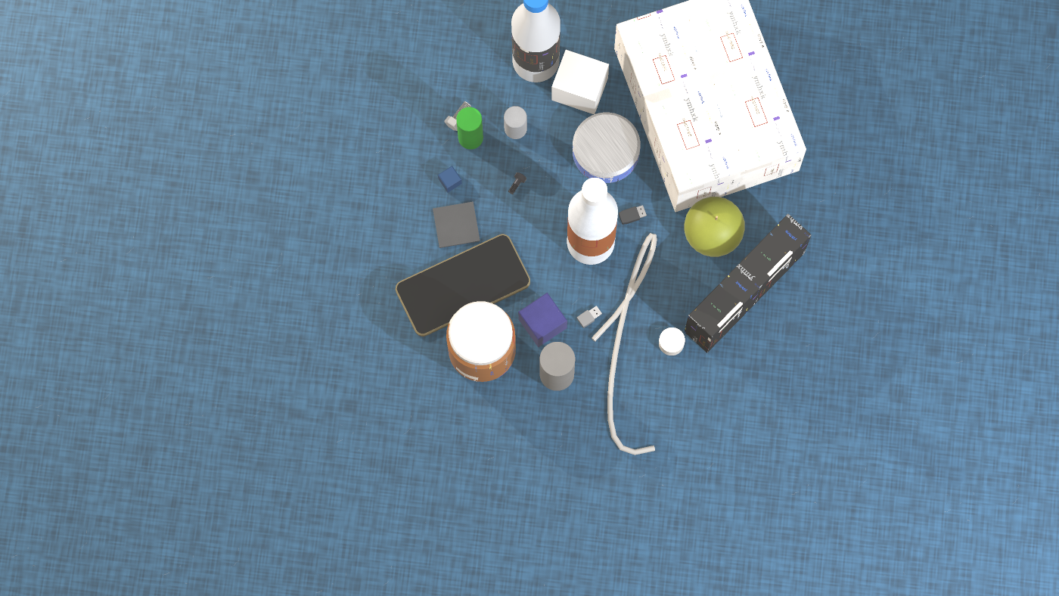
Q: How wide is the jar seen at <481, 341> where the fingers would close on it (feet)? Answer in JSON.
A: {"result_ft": 0.3}
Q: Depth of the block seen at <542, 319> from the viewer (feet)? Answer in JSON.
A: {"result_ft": 10.5}
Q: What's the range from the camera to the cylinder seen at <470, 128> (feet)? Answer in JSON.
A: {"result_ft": 10.6}
